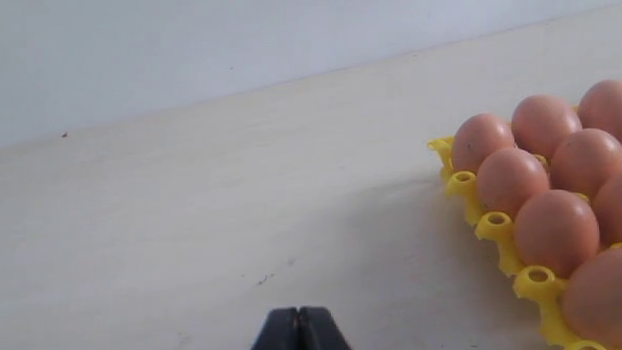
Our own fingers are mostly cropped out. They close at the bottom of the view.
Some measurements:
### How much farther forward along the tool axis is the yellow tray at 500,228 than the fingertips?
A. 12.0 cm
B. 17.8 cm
B. 17.8 cm

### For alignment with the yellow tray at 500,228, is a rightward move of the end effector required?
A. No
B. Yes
B. Yes

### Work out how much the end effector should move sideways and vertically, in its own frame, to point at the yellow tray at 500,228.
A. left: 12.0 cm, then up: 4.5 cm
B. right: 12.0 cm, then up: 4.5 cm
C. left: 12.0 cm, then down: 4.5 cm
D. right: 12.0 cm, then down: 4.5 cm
D. right: 12.0 cm, then down: 4.5 cm

